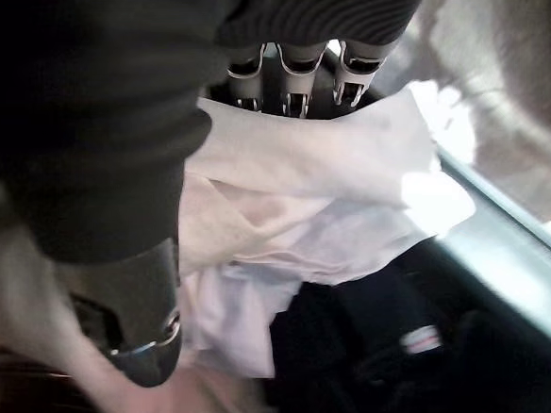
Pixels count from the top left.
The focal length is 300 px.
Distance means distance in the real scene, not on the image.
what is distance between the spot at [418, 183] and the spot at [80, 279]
Just about 138 millimetres.
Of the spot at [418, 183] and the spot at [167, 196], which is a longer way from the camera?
The spot at [418, 183], I'd say.
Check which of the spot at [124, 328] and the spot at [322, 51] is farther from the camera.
the spot at [322, 51]
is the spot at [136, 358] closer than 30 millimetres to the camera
No
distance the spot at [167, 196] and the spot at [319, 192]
79 millimetres or so.
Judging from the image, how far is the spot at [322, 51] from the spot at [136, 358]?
~124 millimetres
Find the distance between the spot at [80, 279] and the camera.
Around 66 millimetres.
